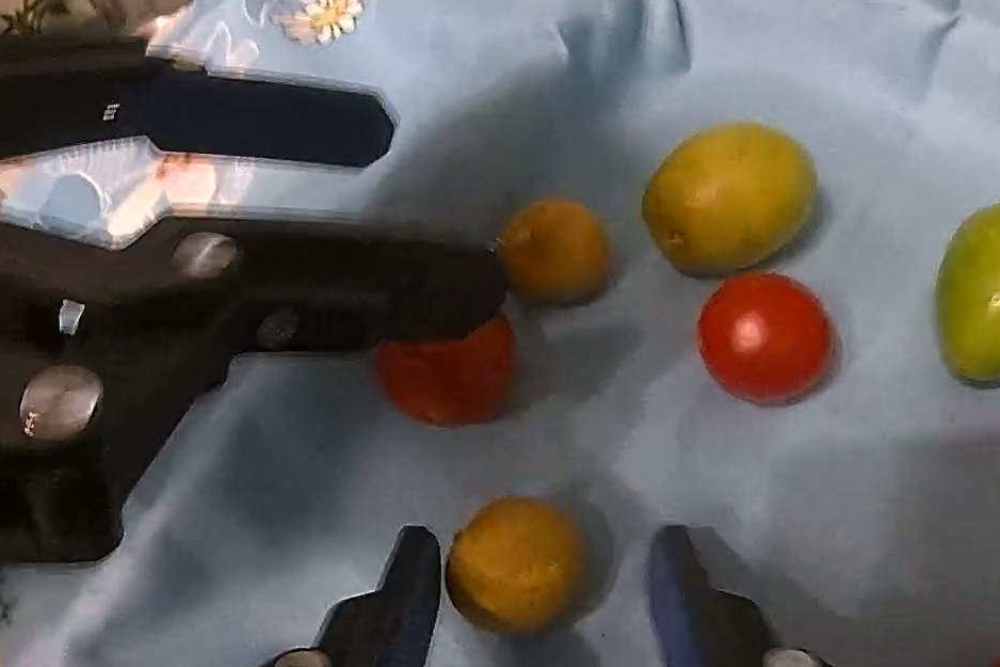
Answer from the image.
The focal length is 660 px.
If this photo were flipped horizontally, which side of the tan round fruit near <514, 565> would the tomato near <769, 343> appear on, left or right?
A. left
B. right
A.

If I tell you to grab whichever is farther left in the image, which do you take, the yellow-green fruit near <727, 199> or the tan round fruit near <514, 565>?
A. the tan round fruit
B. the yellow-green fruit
A.

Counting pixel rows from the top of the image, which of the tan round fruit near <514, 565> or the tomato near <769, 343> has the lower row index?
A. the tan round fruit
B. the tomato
B.

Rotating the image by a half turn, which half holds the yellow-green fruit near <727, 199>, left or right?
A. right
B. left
B.

